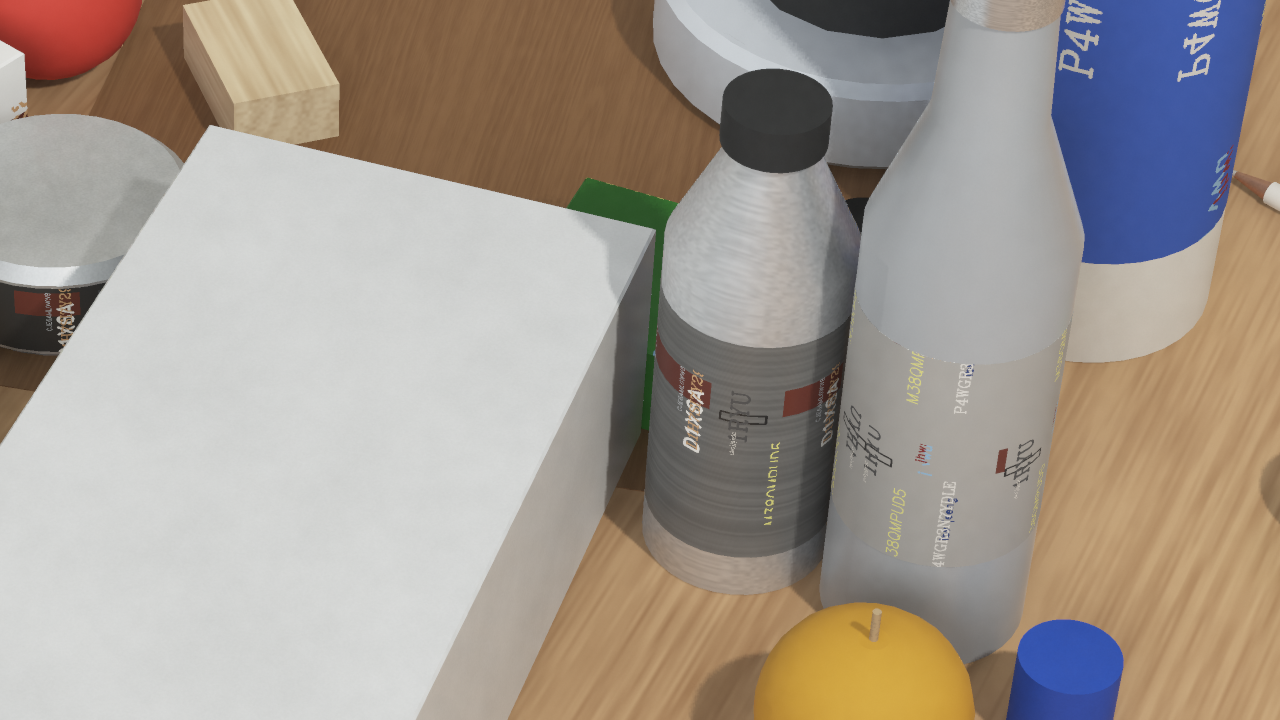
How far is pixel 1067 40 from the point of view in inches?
45.86

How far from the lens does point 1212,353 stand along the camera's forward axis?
124.7cm

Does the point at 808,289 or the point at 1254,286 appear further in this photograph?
the point at 1254,286

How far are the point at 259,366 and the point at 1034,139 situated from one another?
8.87 inches

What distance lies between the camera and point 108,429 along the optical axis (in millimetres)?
1069

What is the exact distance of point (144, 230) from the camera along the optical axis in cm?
113.5

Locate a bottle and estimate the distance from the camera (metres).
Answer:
(752,347), 1.090 metres

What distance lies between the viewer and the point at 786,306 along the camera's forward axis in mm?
1081

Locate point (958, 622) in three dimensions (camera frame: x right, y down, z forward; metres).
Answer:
(0.091, 0.075, 1.122)

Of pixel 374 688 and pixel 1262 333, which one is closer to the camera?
pixel 374 688

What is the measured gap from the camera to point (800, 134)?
1059 mm

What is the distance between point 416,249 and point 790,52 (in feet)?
0.687

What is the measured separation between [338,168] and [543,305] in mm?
85

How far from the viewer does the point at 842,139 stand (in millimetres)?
1297

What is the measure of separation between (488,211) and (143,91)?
213mm

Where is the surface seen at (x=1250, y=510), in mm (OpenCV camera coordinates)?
(184, 45, 1192)

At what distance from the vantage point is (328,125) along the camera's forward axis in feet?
4.272
